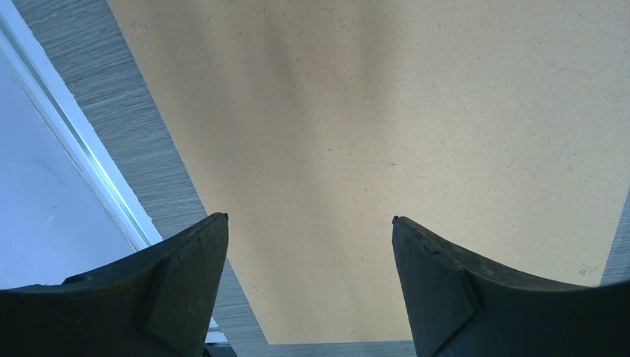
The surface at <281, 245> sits 0.275 m from the camera.
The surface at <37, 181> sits 0.281 m from the camera.
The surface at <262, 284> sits 0.305 m from the camera.
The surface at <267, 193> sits 0.249 m from the camera.
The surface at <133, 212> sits 0.290 m from the camera.
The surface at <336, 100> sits 0.205 m from the camera.
